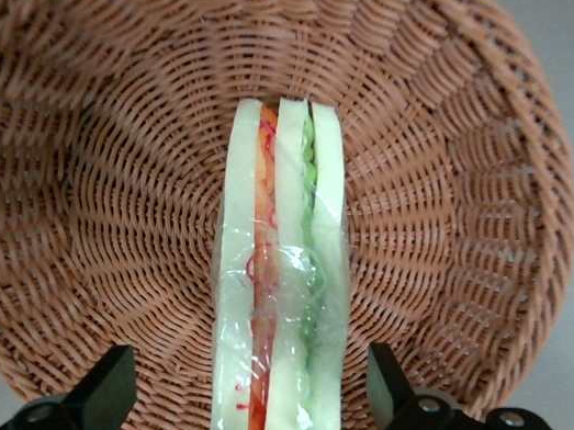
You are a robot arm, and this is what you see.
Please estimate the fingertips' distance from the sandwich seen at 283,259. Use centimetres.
3.8 cm

